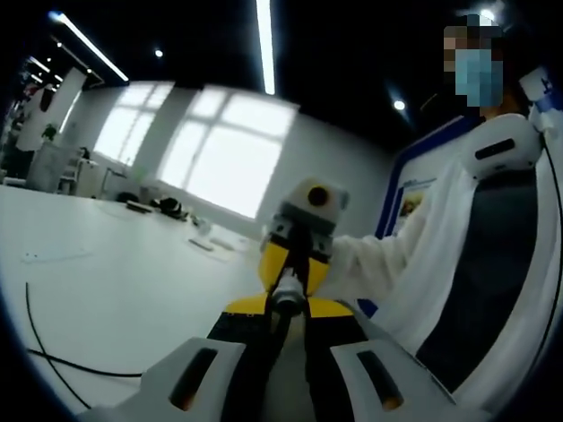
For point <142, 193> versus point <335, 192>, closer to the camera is point <335, 192>.
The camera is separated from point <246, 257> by 4.0 feet.
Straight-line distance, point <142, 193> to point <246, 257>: 4.0 feet.
